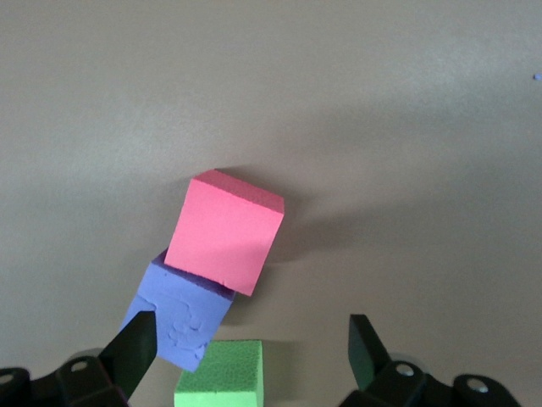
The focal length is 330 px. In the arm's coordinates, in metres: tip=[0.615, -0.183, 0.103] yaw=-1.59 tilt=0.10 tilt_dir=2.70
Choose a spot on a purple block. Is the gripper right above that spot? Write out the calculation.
Purple block: at (190, 304)
Going straight down, the gripper lands at: (266, 260)
Gap right in the image ≈ -0.046 m
Gap up in the image ≈ -0.011 m
Image right, in the arm's axes = (cos(yaw), sin(yaw)) = (cos(-1.59), sin(-1.59)) = (-0.019, -1.000)
Image up, in the arm's axes = (-sin(yaw), cos(yaw)) = (1.000, -0.019)
Move = gap right * image right + gap up * image up = -0.046 * (-0.019, -1.000) + (-0.011) * (1.000, -0.019) = (-0.010, 0.046) m
Target = tip + move = (0.615, -0.183) + (-0.010, 0.046) = (0.605, -0.137) m
Length of the move = sqrt((-0.010)^2 + 0.046^2) = 0.047 m
Lined up (within 0.02 m)? 0.047 >= 0.02, so no
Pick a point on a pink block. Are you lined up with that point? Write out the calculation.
Pink block: at (230, 220)
Going straight down, the gripper lands at: (266, 260)
Gap right in the image ≈ -0.017 m
Gap up in the image ≈ 0.047 m
Image right, in the arm's axes = (cos(yaw), sin(yaw)) = (cos(-1.59), sin(-1.59)) = (-0.019, -1.000)
Image up, in the arm's axes = (-sin(yaw), cos(yaw)) = (1.000, -0.019)
Move = gap right * image right + gap up * image up = -0.017 * (-0.019, -1.000) + 0.047 * (1.000, -0.019) = (0.047, 0.016) m
Target = tip + move = (0.615, -0.183) + (0.047, 0.016) = (0.662, -0.167) m
Length of the move = sqrt(0.047^2 + 0.016^2) = 0.050 m
Lined up (within 0.02 m)? 0.050 >= 0.02, so no
